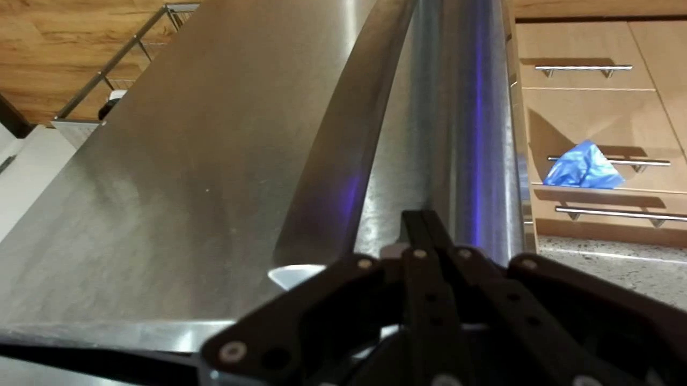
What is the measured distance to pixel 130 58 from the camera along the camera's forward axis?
4.198 ft

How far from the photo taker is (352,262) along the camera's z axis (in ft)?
0.39

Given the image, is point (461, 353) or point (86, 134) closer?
point (461, 353)

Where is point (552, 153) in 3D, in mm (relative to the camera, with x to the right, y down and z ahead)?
(424, -84, 811)

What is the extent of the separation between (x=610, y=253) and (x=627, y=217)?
0.328 feet

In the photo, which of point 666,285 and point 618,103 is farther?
point 618,103

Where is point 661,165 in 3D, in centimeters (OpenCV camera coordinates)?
(59.8, -5.3, 74.9)

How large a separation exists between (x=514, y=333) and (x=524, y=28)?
1244 mm

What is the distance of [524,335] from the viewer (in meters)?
0.08

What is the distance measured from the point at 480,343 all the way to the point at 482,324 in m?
0.01

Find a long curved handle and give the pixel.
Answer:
(338, 160)

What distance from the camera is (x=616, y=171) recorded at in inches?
28.55

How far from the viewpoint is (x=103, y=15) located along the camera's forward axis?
1511 millimetres

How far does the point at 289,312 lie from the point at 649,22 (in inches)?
54.97

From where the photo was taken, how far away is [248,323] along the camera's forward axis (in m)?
0.09

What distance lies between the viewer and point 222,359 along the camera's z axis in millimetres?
82

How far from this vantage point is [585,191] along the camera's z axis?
0.74 meters

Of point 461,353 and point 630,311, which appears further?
point 630,311
